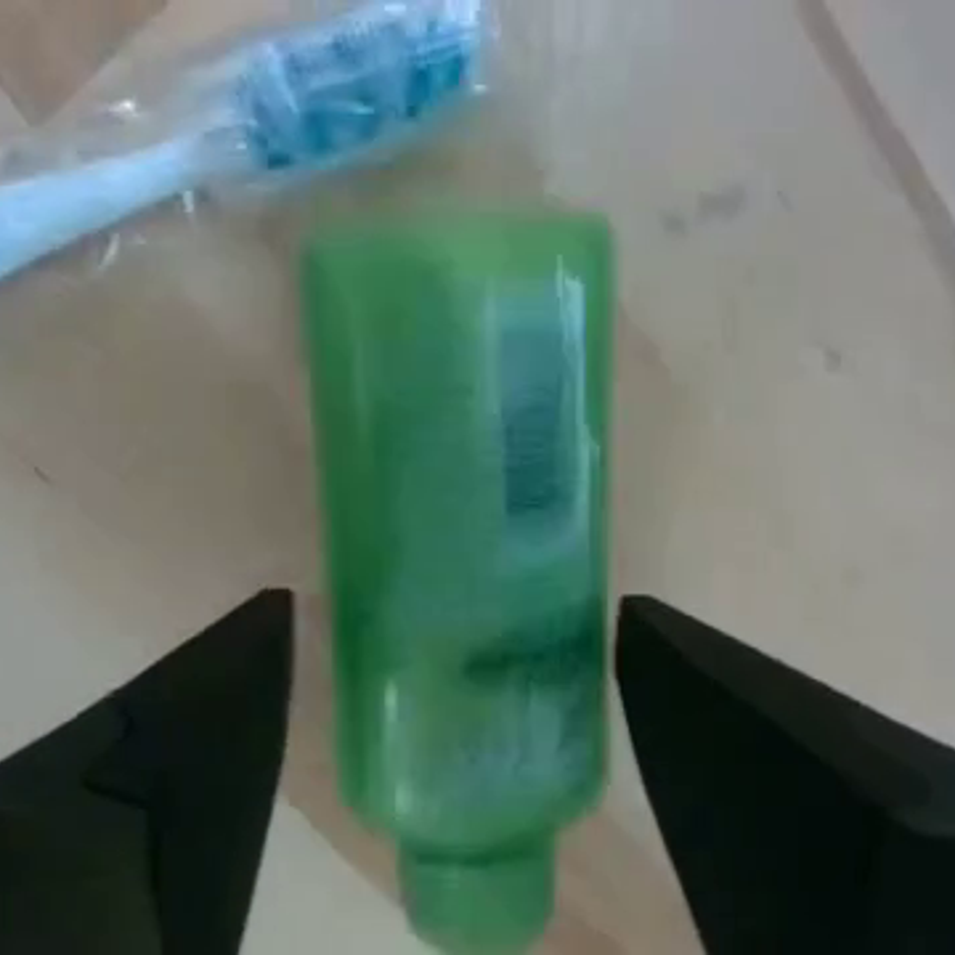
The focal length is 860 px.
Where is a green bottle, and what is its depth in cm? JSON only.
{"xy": [460, 295], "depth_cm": 9.2}
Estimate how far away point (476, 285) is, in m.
0.092
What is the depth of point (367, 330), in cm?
9.6
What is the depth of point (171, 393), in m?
0.122
